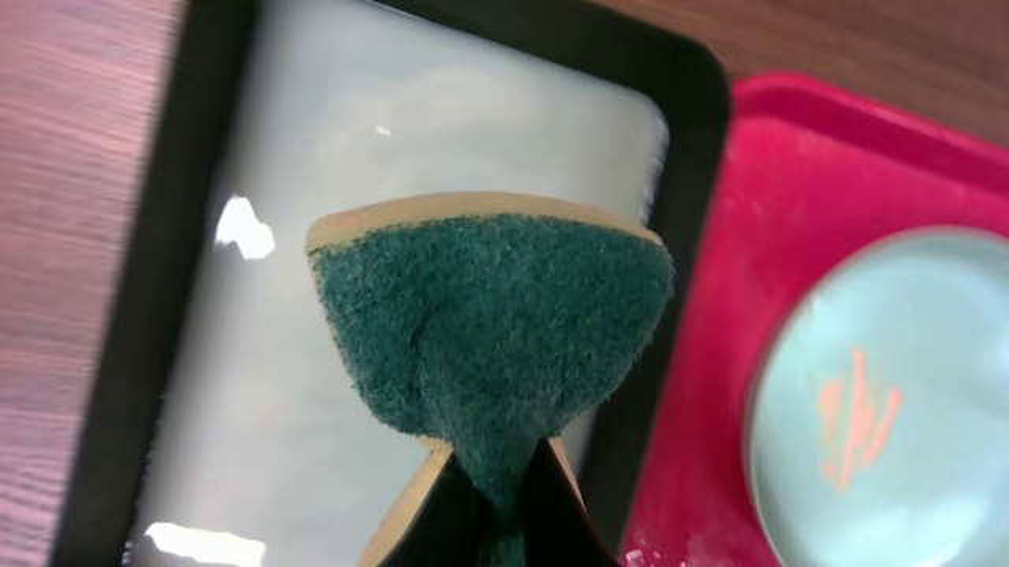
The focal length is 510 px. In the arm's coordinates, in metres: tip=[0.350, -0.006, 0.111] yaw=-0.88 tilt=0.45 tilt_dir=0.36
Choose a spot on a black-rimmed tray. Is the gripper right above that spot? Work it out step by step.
Black-rimmed tray: pixel (270, 174)
Where the gripper would land: (500, 466)
Error right in the image ≈ -0.074 m
Error up in the image ≈ 0.073 m
Image right, in the arm's axes = (cos(yaw), sin(yaw)) = (cos(-0.88), sin(-0.88)) = (0.637, -0.771)
Image up, in the arm's axes = (-sin(yaw), cos(yaw)) = (0.771, 0.637)
Move = error right × image right + error up × image up = -0.074 × (0.637, -0.771) + 0.073 × (0.771, 0.637) = (0.009, 0.104) m
Target = tip + move = (0.350, -0.006) + (0.009, 0.104) = (0.359, 0.098) m
Length of the move = √(0.009² + 0.104²) = 0.104 m
Lined up (within 0.02 m)? 0.104 ≥ 0.02, so no
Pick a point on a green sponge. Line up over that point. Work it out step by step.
Green sponge: pixel (491, 315)
Where the gripper would land: (500, 466)
Error right in the image ≈ -0.003 m
Error up in the image ≈ 0.029 m
Image right, in the arm's axes = (cos(yaw), sin(yaw)) = (cos(-0.88), sin(-0.88)) = (0.637, -0.771)
Image up, in the arm's axes = (-sin(yaw), cos(yaw)) = (0.771, 0.637)
Move = error right × image right + error up × image up = -0.003 × (0.637, -0.771) + 0.029 × (0.771, 0.637) = (0.020, 0.021) m
Target = tip + move = (0.350, -0.006) + (0.020, 0.021) = (0.370, 0.015) m
Length of the move = √(0.020² + 0.021²) = 0.029 m
Already lined up (within 0.02 m)? 0.029 ≥ 0.02, so no
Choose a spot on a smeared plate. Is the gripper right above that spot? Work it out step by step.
Smeared plate: pixel (883, 392)
Where the gripper would land: (500, 466)
Error right in the image ≈ 0.208 m
Error up in the image ≈ -0.021 m (measured in the arm's xy plane; from this camera angle, the point appears above the landing spot)
Image right, in the arm's axes = (cos(yaw), sin(yaw)) = (cos(-0.88), sin(-0.88)) = (0.637, -0.771)
Image up, in the arm's axes = (-sin(yaw), cos(yaw)) = (0.771, 0.637)
Move = error right × image right + error up × image up = 0.208 × (0.637, -0.771) + (-0.021) × (0.771, 0.637) = (0.116, -0.174) m
Target = tip + move = (0.350, -0.006) + (0.116, -0.174) = (0.466, -0.180) m
Length of the move = √(0.116² + (-0.174)²) = 0.209 m
Lined up (within 0.02 m)? 0.209 ≥ 0.02, so no
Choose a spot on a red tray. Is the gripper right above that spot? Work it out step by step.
Red tray: pixel (741, 221)
Where the gripper would land: (500, 466)
Error right in the image ≈ 0.129 m
Error up in the image ≈ 0.060 m
Image right, in the arm's axes = (cos(yaw), sin(yaw)) = (cos(-0.88), sin(-0.88)) = (0.637, -0.771)
Image up, in the arm's axes = (-sin(yaw), cos(yaw)) = (0.771, 0.637)
Move = error right × image right + error up × image up = 0.129 × (0.637, -0.771) + 0.060 × (0.771, 0.637) = (0.128, -0.061) m
Target = tip + move = (0.350, -0.006) + (0.128, -0.061) = (0.478, -0.067) m
Length of the move = √(0.128² + (-0.061)²) = 0.142 m
Lined up (within 0.02 m)? 0.142 ≥ 0.02, so no
